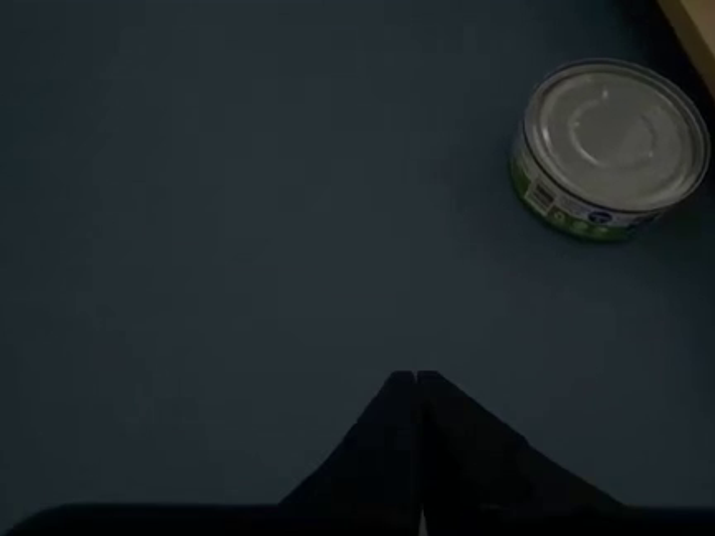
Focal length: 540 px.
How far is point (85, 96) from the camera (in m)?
0.292
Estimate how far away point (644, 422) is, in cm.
23.1
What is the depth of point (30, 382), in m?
0.232
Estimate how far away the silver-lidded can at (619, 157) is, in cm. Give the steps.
Physical size ≈ 8.0 cm
Edge pixels: (527, 111), (690, 192)
Apparent size = √((690 − 527)² + (192 − 111)²) = 182 px
Distance from the camera = focal length × physical size ÷ apparent size = 540 × 8.0 ÷ 182 = 23.7 cm
